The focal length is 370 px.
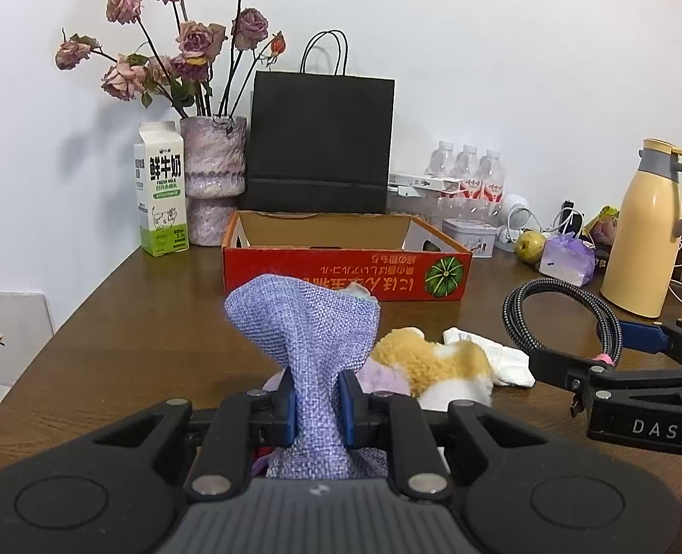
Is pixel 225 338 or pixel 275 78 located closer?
pixel 225 338

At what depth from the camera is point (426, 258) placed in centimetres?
47.4

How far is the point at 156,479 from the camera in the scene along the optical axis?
0.05 m

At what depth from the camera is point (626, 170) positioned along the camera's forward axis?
0.87 m

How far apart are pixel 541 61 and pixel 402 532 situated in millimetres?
1033

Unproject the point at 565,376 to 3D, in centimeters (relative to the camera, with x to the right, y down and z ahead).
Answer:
(11.3, 4.8, 15.5)

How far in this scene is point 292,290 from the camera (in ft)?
0.61

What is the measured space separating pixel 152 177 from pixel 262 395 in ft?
1.85

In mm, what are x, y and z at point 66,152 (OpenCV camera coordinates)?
(-618, -291, 631)

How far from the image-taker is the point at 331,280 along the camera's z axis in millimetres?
460

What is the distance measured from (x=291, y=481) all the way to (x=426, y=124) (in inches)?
32.08

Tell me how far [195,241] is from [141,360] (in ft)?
1.26

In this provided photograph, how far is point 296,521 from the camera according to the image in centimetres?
4.9

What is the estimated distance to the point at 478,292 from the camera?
1.818 ft

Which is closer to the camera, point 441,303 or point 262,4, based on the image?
point 441,303

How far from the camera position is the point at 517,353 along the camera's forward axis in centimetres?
36.1

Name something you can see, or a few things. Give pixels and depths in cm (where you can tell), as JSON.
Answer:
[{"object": "black paper bag", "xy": [323, 145], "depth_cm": 63.2}, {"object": "cable", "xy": [565, 318]}, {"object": "yellow thermos jug", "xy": [644, 229]}, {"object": "table", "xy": [125, 333], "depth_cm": 35.5}, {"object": "open red cardboard box", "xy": [347, 273]}, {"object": "purple woven pouch", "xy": [313, 347], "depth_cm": 15.6}]
